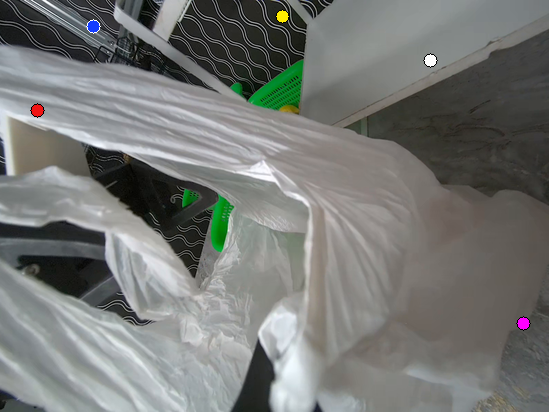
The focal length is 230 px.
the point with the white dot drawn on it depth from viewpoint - 0.180 m.
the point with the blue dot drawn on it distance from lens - 0.627 m.
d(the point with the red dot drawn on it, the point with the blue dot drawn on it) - 0.798 m.
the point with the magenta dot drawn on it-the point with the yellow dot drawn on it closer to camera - The point with the magenta dot drawn on it.
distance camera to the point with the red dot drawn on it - 0.092 m.
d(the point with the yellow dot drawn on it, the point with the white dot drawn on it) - 0.450 m.
